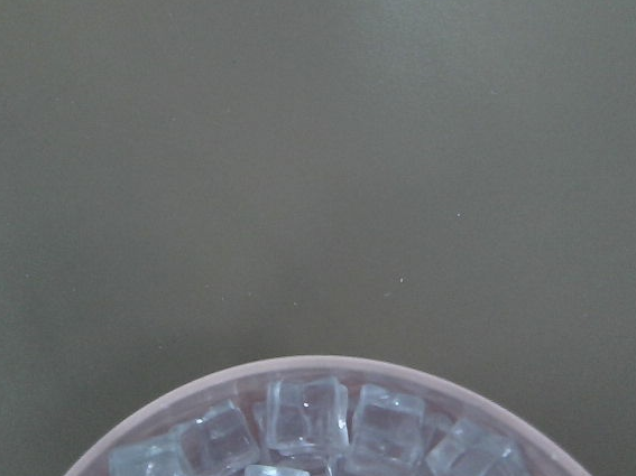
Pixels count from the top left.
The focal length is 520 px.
distance from camera to the point at <73, 236>: 27.6 cm
nearer of the point at <181, 126> and the point at <264, 373>: The point at <264, 373>
the point at <73, 236> to the point at <371, 296> straight line: 16.1 cm
camera range to the point at <555, 136>: 25.4 cm
